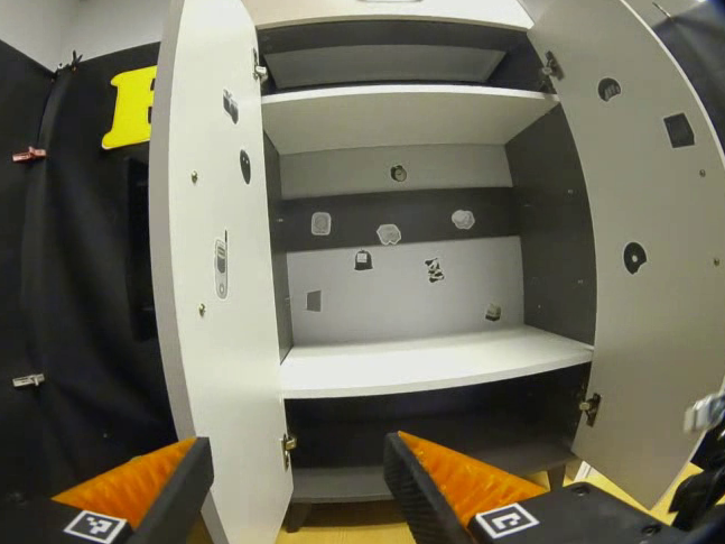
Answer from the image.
In camera coordinates, the point at (399, 35) has a depth of 20.2 inches.
Relative to the camera, the point at (480, 315) sits at a depth of 29.3 inches.
When the point at (189, 421) and the point at (428, 464) are compared by distance to the camera, the closer is the point at (428, 464).
The distance between the lens and the point at (208, 86) is 9.9 inches.
The direct distance between the point at (428, 464) and the point at (480, 315) works out to 26.1 inches.
From the viewpoint of this photo, the point at (400, 90) is 18.5 inches away.
The depth of the point at (532, 74) is 19.9 inches.
